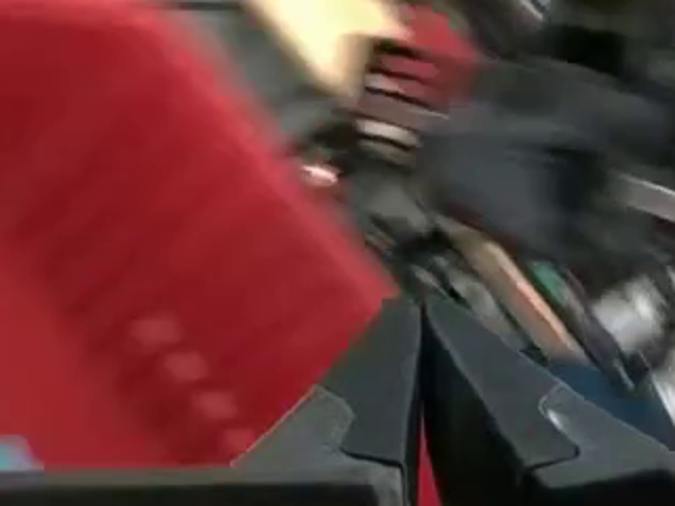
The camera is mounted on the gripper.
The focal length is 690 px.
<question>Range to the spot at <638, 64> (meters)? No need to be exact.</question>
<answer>0.23 m.</answer>
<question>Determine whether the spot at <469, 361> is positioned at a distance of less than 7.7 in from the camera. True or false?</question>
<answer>True.</answer>
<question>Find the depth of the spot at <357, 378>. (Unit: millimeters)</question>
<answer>78 mm.</answer>
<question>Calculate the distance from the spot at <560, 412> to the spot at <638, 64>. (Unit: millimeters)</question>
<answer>201 mm.</answer>
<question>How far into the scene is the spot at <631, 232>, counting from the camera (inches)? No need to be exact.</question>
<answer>8 in.</answer>
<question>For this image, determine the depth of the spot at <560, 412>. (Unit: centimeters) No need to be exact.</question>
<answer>7 cm.</answer>
